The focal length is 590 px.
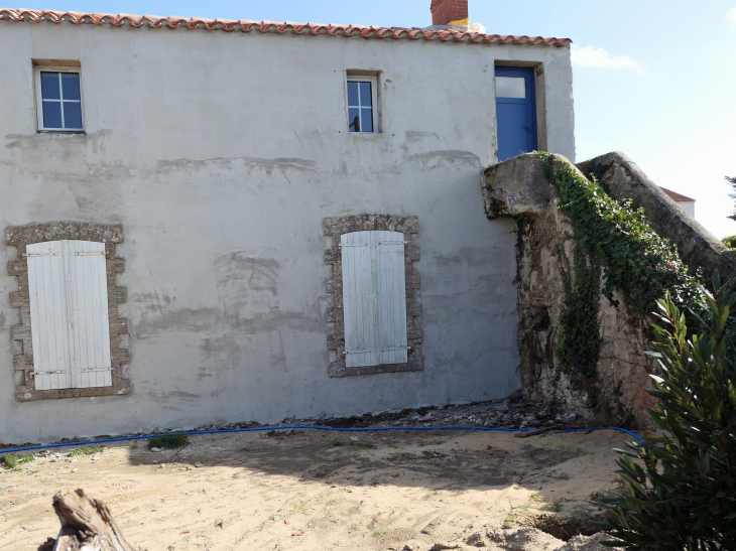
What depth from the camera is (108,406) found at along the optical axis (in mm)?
6785

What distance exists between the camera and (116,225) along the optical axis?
6.87 m

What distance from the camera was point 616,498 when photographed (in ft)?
7.55

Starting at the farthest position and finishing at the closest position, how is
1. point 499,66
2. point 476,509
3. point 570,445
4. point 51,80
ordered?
point 499,66 > point 51,80 > point 570,445 > point 476,509

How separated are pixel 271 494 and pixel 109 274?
3496 millimetres

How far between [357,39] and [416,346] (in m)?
3.96

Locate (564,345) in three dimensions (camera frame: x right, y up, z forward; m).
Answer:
(2.23, -0.79, 6.77)

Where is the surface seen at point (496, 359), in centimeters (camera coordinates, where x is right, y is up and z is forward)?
(171, -111, 791)

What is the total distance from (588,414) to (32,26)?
749 cm

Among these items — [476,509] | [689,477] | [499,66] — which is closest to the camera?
[689,477]

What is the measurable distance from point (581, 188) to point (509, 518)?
12.6ft

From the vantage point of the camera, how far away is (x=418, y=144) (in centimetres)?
770

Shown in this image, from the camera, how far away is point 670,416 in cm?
214

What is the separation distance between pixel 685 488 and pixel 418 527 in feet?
7.29

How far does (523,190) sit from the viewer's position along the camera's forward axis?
23.3ft

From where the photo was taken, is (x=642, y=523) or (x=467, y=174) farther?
(x=467, y=174)

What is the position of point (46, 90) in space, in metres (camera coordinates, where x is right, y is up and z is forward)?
(-3.73, 2.15, 6.89)

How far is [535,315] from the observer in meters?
7.67

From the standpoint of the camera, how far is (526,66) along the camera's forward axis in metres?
8.34

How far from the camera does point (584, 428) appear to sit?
614 cm

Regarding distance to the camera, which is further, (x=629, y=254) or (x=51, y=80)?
(x=51, y=80)

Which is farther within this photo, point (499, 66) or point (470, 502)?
point (499, 66)

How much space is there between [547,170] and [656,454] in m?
5.26
